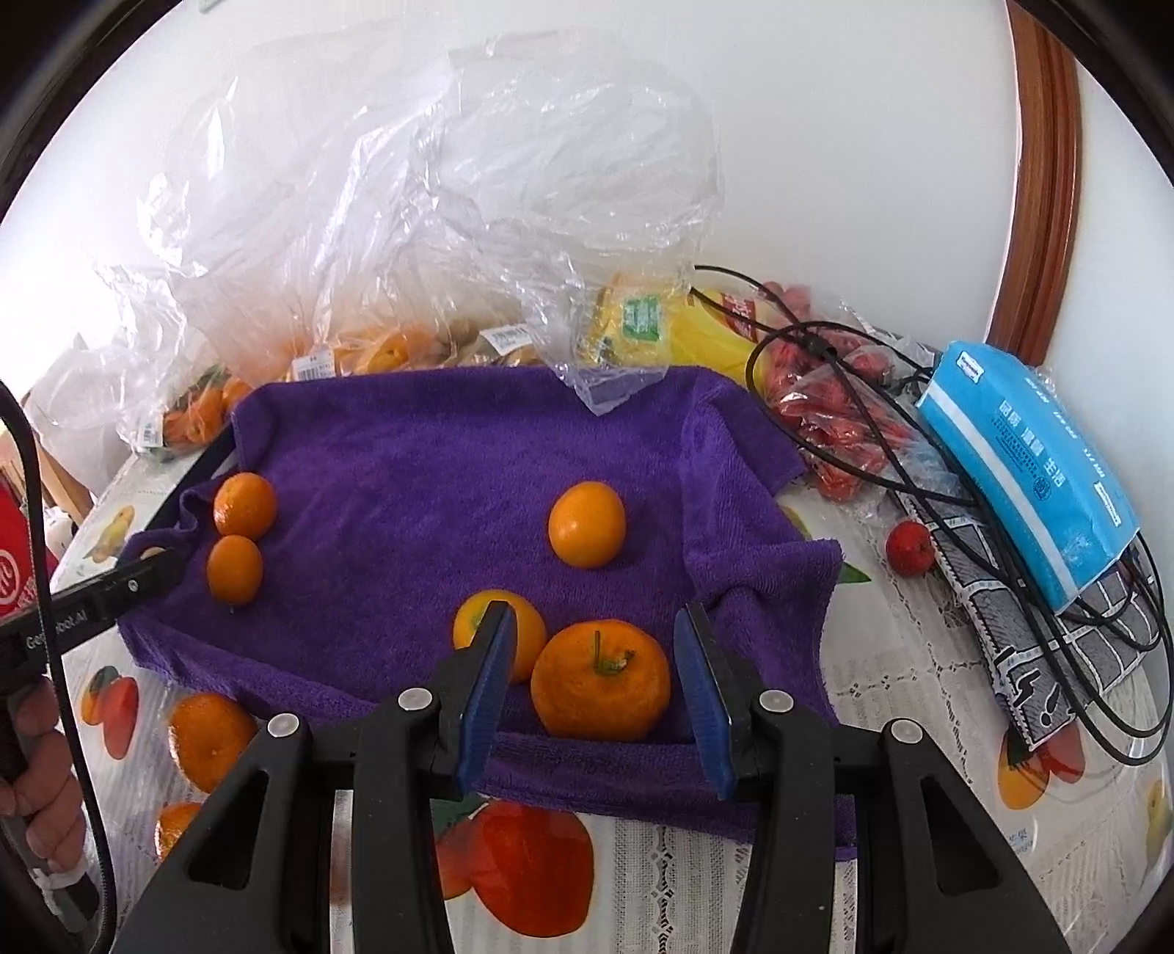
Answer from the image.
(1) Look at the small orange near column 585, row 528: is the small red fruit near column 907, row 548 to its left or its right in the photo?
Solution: right
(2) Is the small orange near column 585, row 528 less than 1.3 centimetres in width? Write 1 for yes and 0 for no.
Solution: 0
